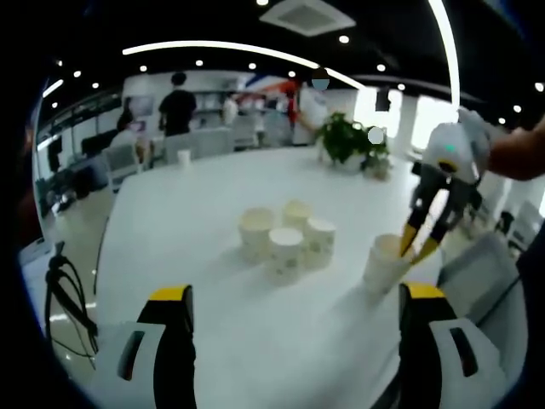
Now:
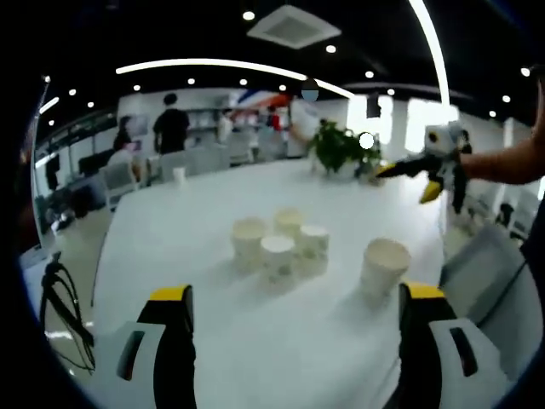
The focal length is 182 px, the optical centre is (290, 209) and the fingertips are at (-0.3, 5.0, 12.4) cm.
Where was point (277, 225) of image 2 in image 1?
[285, 217]
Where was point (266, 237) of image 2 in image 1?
[275, 229]
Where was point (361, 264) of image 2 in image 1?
[366, 261]
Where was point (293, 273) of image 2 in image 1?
[299, 266]
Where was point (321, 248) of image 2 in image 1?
[328, 243]
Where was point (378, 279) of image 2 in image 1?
[381, 277]
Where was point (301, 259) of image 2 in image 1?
[306, 252]
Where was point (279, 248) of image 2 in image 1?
[287, 242]
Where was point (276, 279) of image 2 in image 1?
[283, 271]
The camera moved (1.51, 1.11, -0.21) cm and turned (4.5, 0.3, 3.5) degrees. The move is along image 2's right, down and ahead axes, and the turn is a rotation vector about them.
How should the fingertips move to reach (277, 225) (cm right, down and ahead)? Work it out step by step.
Same point in image 1: (285, 217)
Lens distortion: small
Without the rotation = (285, 217) rotated by (-4.5, -0.3, -3.5) degrees = (285, 232)
Parallax in x = 285 - 277 = 8 px, too small to triangulate
Depth ≈ 33.0 cm
Right of the camera = (x - centre x) · depth / focal length = (277 - 290) · 33.0 / 182 = -2.4 cm
Down from the camera = (y - centre y) · depth / focal length = (225 - 209) · 33.0 / 182 = 2.9 cm
From the fingertips = (right, down, depth) - fingertips = (-2.4, 2.9, 33.0) - (-0.3, 5.0, 12.4) = (-2.1, -2.1, 20.6) cm
If I closed now, would that point be between the fingertips? no
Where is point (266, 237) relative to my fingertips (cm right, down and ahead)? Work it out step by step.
Same point in image 1: (275, 229)
Lens distortion: too large to triangulate
Depth ≈ 27.9 cm
Right of the camera = (x - centre x) · depth / focal length = (266 - 290) · 27.9 / 182 = -3.7 cm
Down from the camera = (y - centre y) · depth / focal length = (237 - 209) · 27.9 / 182 = 4.3 cm
From the fingertips = (right, down, depth) - fingertips = (-3.7, 4.3, 27.9) - (-0.3, 5.0, 12.4) = (-3.4, -0.7, 15.5) cm
If I closed now, would that point be between the fingertips? no
